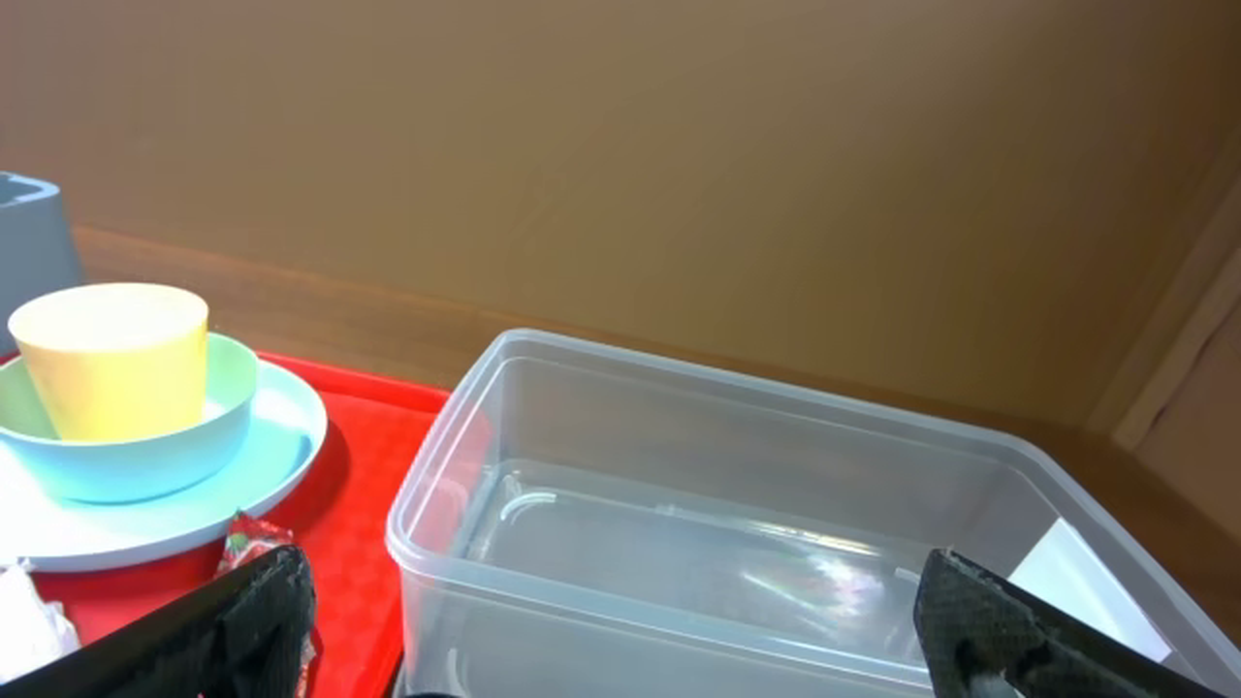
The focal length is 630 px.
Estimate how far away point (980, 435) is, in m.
0.36
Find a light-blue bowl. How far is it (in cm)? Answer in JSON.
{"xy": [123, 472], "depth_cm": 30.2}
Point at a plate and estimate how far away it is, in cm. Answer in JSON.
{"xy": [74, 536], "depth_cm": 28.7}
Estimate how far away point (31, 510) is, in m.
0.30
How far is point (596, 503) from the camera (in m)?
0.39
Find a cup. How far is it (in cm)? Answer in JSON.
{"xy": [109, 338], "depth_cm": 29.0}
